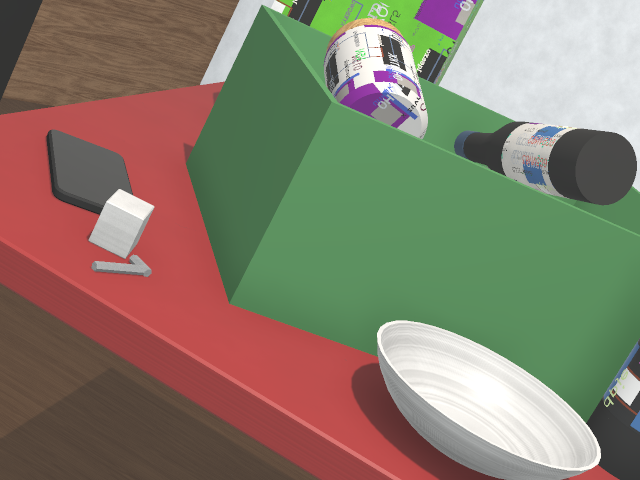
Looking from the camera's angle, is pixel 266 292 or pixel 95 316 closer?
pixel 95 316

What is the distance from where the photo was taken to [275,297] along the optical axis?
0.901 m

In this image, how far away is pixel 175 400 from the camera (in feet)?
8.594

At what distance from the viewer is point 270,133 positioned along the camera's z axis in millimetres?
950

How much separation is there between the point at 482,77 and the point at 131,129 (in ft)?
9.304

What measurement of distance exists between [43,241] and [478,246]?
1.062 feet

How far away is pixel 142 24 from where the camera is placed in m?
4.205

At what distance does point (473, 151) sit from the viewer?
1151 millimetres

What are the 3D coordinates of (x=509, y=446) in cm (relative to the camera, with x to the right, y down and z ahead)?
(14.0, 15.3, 89.0)

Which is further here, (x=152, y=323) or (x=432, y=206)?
(x=432, y=206)

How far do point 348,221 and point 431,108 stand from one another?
331 millimetres

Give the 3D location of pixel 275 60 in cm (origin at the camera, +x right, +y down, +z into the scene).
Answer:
(-3.7, -15.0, 100.9)

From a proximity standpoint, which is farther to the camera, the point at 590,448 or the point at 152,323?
the point at 590,448

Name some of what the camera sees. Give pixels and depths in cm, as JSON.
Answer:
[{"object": "phone", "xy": [84, 171], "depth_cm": 98.0}, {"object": "block", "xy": [121, 223], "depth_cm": 86.9}]

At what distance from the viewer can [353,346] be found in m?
0.932

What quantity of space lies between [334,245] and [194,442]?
167.5cm

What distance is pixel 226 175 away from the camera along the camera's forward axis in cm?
102.1

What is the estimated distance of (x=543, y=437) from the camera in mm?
899
